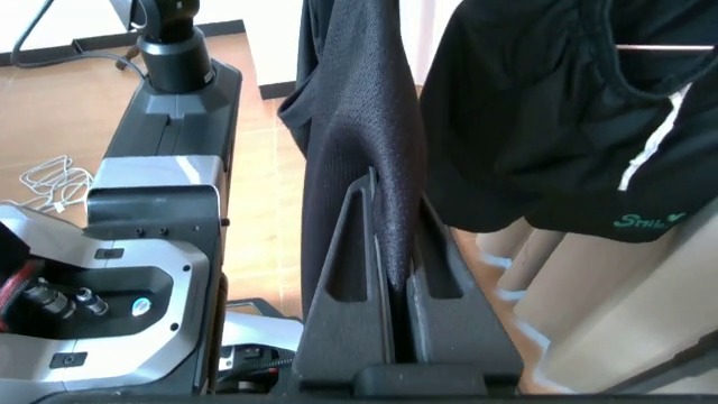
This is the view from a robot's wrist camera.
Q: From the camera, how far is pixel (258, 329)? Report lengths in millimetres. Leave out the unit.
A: 924
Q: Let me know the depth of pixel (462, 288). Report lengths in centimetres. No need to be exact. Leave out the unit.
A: 9
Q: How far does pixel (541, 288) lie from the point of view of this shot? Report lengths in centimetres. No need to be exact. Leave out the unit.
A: 102
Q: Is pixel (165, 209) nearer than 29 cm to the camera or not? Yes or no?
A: no
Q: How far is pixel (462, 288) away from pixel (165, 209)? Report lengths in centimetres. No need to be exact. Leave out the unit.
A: 41
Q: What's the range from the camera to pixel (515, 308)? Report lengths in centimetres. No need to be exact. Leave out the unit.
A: 116
